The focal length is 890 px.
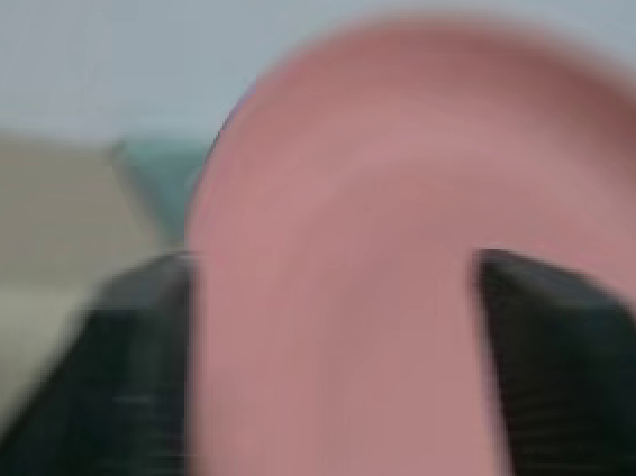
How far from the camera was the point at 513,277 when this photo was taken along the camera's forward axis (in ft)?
0.307

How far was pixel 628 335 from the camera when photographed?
3.14 inches

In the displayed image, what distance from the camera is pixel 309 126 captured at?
184 millimetres

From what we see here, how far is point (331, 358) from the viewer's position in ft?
0.523

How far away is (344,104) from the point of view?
0.194m

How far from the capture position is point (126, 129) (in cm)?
69.4

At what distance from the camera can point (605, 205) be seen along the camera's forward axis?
0.238m

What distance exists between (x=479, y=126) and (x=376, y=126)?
3.5 cm

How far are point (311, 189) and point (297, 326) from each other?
3.3 cm

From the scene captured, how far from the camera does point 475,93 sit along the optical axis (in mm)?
223

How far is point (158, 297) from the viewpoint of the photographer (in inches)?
3.34

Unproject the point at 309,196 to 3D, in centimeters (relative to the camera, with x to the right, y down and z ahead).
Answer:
(-0.2, -0.8, 17.8)

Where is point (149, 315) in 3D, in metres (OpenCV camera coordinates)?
(-0.015, 0.007, 0.080)

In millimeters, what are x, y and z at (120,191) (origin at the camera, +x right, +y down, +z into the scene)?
(-145, -34, 644)
